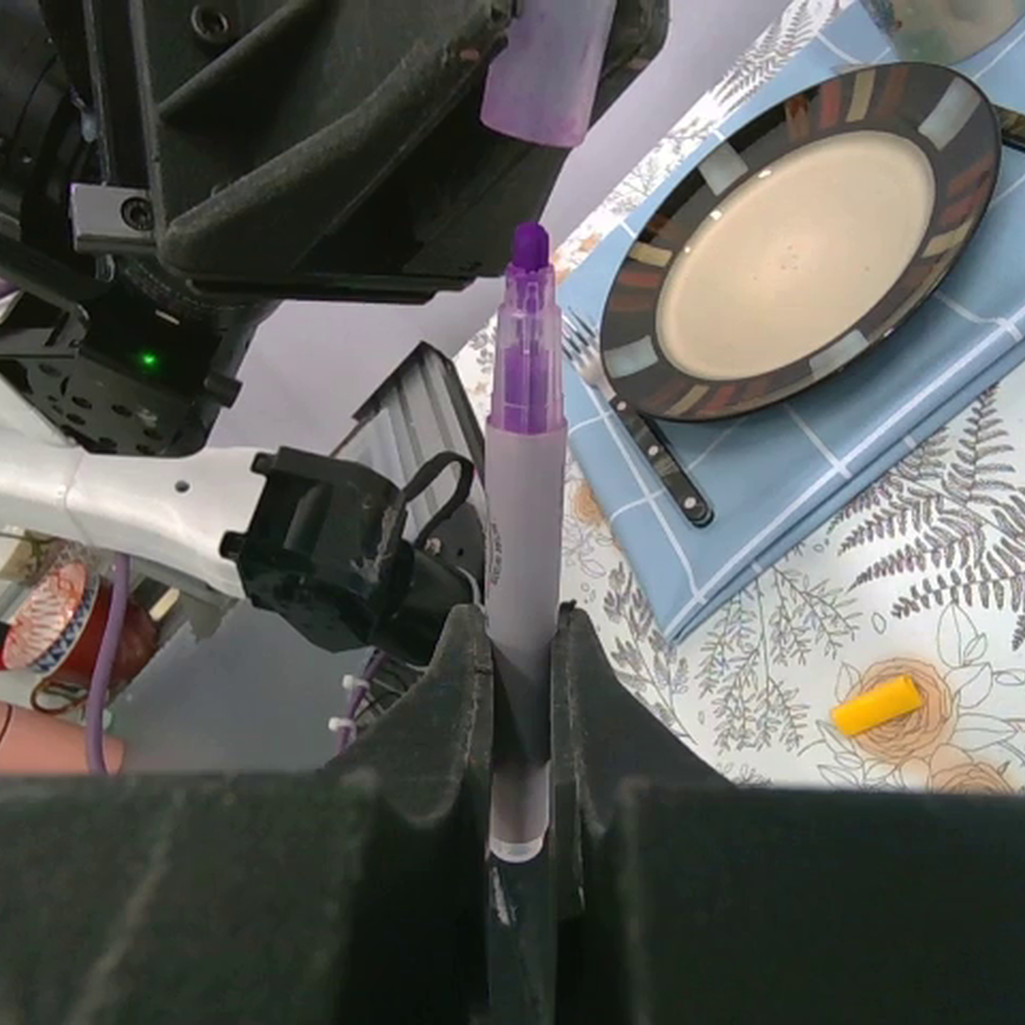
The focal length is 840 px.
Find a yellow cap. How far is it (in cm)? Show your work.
Pixel: (893, 699)
Opposite edges: (835, 724), (917, 688)
Apparent size = sqrt((917 - 835)^2 + (724 - 688)^2) = 90 px
Real size: about 3.2 cm
Depth = focal length * real size / apparent size = 840 * 3.2 / 90 = 29.9 cm
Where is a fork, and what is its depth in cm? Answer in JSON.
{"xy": [581, 340], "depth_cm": 53.9}
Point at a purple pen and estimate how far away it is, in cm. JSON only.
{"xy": [528, 432], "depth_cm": 10.9}
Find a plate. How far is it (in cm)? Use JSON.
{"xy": [823, 223], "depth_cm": 43.6}
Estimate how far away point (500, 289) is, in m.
0.70
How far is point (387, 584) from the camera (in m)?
0.43
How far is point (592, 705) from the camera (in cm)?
9.8
